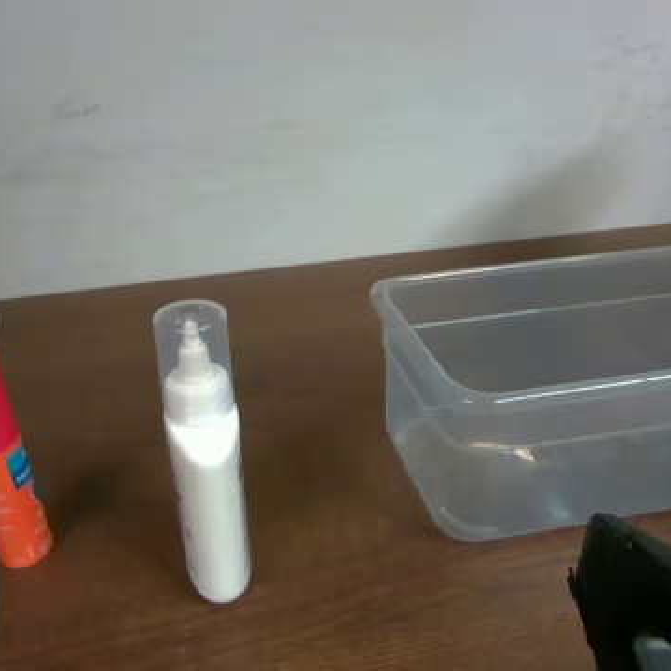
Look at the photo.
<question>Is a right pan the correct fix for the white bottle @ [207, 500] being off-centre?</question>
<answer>no</answer>
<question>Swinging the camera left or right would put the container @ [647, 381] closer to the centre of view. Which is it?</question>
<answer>right</answer>
